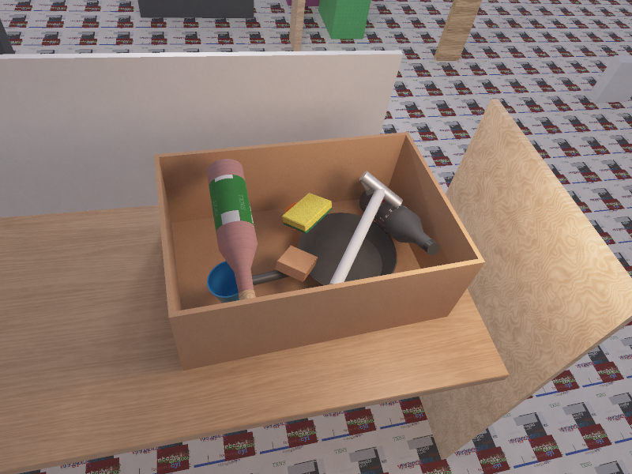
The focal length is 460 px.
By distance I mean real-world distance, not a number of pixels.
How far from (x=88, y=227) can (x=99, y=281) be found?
0.167 metres

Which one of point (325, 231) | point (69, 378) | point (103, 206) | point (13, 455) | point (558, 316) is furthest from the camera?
point (103, 206)

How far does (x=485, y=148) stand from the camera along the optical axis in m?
1.213

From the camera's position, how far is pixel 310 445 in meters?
1.628

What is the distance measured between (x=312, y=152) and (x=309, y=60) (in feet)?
1.257

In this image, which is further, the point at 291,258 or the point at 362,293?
the point at 291,258

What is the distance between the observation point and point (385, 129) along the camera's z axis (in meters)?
2.803

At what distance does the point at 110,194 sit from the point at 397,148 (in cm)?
98.3

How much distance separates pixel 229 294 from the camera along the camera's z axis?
966 mm

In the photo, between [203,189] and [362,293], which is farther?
[203,189]

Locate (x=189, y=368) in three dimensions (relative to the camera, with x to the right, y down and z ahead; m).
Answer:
(-0.254, 0.264, 0.928)

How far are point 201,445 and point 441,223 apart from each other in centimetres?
114.8

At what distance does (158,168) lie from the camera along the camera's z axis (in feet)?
3.166

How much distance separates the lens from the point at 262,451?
1.599m

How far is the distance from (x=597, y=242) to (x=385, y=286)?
42.2 centimetres

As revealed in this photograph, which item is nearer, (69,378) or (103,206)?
(69,378)

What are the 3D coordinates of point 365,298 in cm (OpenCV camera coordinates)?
(9.5, 11.8, 89.4)

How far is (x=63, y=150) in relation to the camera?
1.383m

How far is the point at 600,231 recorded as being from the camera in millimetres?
2471

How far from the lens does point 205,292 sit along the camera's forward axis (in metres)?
1.043

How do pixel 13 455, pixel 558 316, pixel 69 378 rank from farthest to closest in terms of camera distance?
pixel 558 316
pixel 69 378
pixel 13 455

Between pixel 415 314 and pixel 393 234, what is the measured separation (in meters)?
0.190

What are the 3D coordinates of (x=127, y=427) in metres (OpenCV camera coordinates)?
(-0.347, 0.351, 0.851)
